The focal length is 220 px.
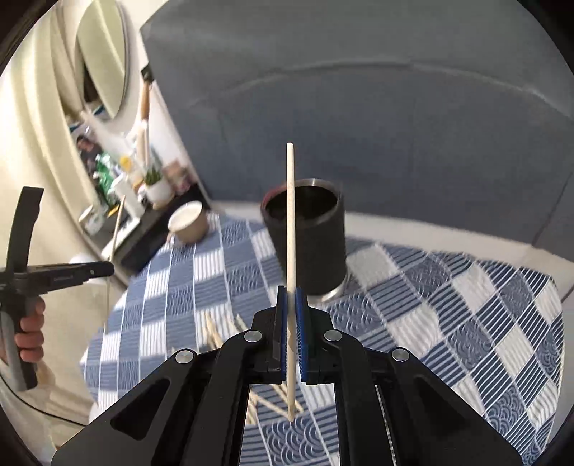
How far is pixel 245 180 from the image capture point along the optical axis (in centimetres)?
54.3

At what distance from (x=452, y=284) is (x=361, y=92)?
0.35 m

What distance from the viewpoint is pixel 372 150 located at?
1.123 ft

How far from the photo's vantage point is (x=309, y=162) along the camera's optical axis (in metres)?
0.42

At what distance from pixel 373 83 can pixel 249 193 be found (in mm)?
407

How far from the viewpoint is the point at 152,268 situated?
50.3 centimetres

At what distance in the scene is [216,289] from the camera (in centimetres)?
41.1

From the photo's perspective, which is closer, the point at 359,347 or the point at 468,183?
the point at 359,347

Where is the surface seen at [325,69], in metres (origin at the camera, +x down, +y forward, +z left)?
(-0.269, 0.270, -0.063)

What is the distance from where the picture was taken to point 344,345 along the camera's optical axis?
0.244 ft

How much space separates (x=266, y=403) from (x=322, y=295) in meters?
0.19

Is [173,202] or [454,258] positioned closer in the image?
[454,258]

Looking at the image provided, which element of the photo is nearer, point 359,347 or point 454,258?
point 359,347

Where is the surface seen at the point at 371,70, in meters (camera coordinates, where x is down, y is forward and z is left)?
(-0.252, 0.240, -0.128)

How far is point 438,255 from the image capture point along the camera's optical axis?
1.131 feet

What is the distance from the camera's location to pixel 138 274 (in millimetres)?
499

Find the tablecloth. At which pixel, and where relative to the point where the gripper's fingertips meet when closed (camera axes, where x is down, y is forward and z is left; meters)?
[448, 305], offset (0.070, 0.143, -0.259)

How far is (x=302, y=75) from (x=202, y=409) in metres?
0.41
